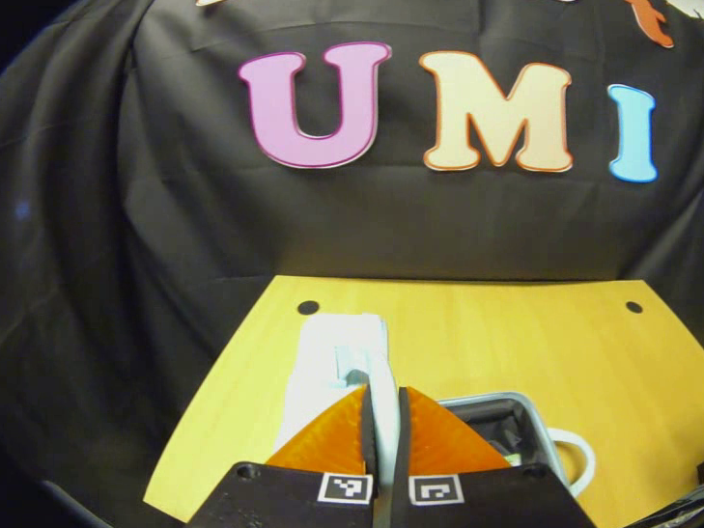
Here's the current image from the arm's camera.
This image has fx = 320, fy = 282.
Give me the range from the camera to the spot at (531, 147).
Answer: approximately 0.520 meters
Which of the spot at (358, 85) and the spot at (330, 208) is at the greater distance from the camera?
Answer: the spot at (330, 208)
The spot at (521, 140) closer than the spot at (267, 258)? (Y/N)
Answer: Y
